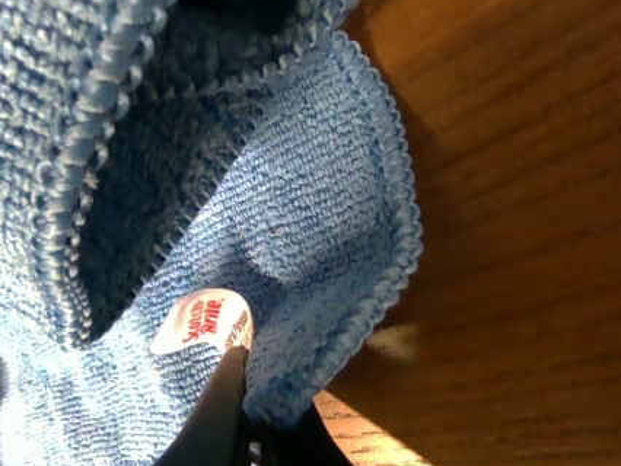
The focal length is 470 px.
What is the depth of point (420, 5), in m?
0.075
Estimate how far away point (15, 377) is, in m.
0.175
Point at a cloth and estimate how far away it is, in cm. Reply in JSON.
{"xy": [184, 114], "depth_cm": 7.6}
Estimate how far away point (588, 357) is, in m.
0.067
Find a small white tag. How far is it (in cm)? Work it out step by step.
Location: (209, 318)
Opposite edges: (200, 290), (201, 343)
Apparent span = sqrt((201 - 200)**2 + (343 - 290)**2) = 53 px
Physical span ~ 1.3 cm
Distance = focal length * physical span / apparent span = 470 * 1.3 / 53 = 11.5 cm
